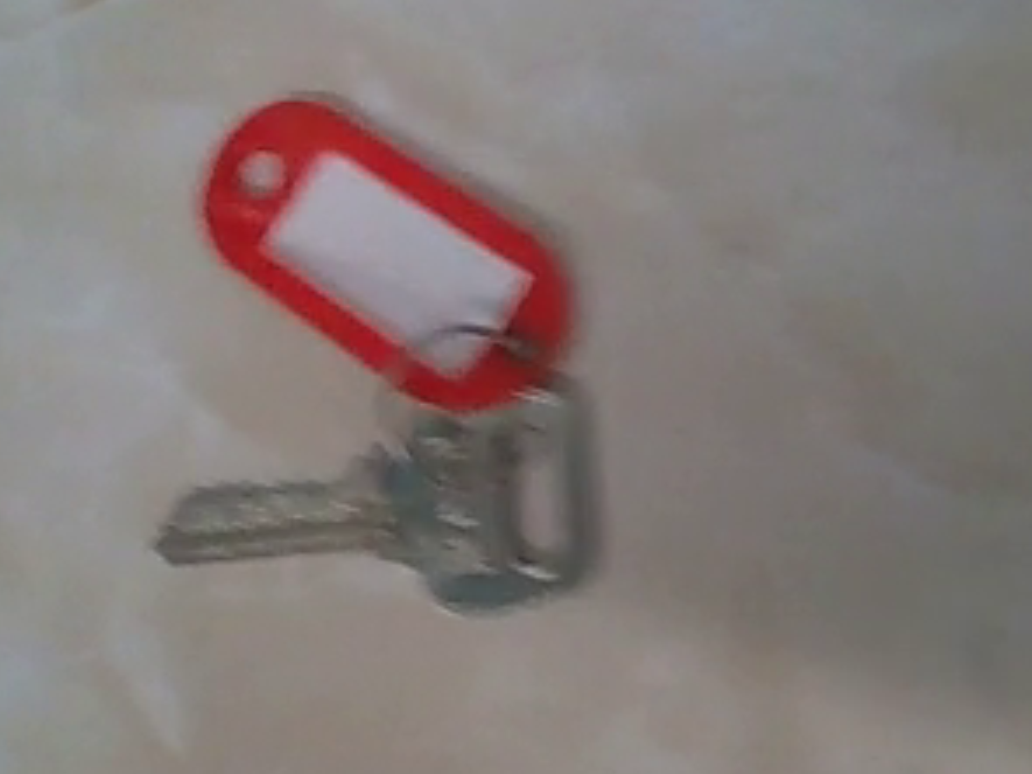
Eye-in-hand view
What would you say the width of the red tag is?
0.9 inches
